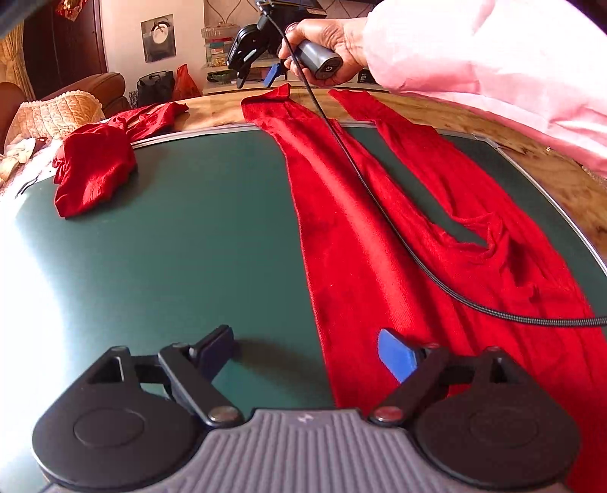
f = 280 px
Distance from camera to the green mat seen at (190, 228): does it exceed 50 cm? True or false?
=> false
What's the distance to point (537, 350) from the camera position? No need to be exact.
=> Point (537, 350) sits about 15 cm away.
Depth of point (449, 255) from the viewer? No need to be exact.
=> The depth is 20 cm.
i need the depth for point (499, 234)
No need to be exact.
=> Close to 21 cm.
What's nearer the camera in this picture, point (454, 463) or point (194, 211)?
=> Point (454, 463), I think.
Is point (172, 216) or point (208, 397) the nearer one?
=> Point (208, 397).
